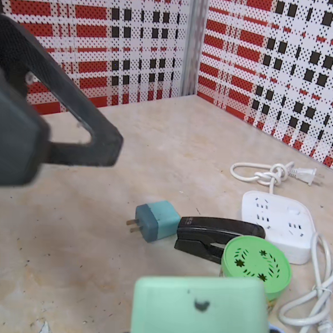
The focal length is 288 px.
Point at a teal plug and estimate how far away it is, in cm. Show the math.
Location: (157, 221)
Edges: (148, 204), (159, 239)
Apparent span = √((159 - 148)² + (239 - 204)²) = 37 px
Actual span ≈ 4.4 cm
Distance from the camera = focal length × actual span / apparent span = 288 × 4.4 / 37 = 34.2 cm
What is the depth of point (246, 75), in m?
0.731
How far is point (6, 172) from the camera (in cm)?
6.7
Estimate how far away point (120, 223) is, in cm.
37.0
